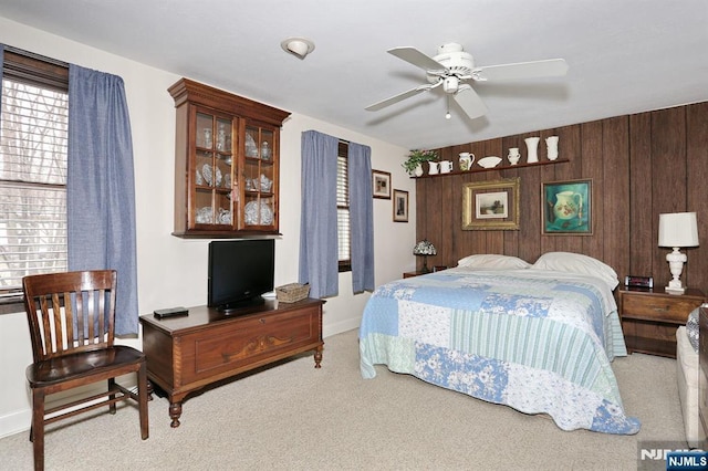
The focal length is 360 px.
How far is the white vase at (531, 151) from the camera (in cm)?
466.8
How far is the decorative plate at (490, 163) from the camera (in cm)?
506.6
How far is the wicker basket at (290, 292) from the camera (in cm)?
335.9
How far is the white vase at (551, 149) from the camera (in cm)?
451.2
